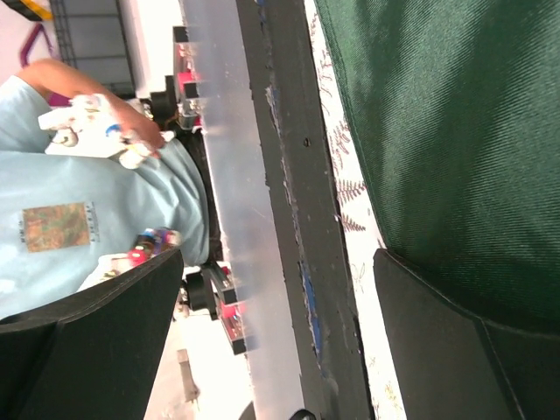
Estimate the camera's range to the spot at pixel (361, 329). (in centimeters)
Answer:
19.0 cm
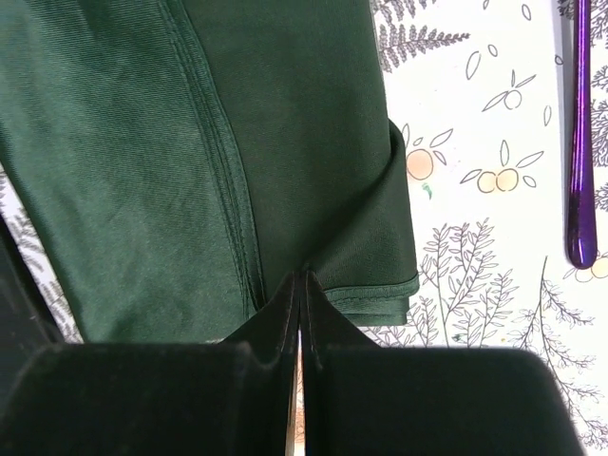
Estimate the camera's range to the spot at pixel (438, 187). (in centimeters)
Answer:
15.7 cm
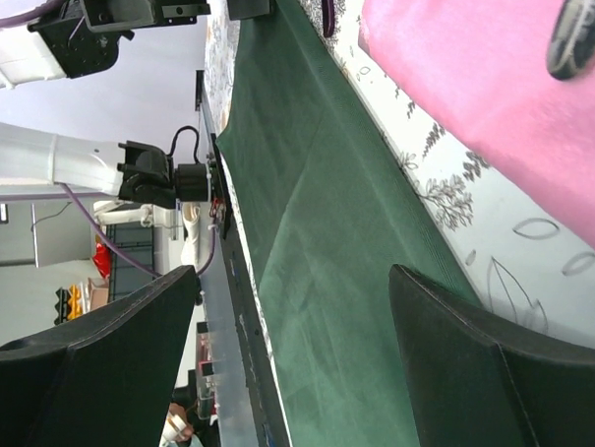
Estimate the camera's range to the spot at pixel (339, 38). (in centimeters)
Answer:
19.8 cm
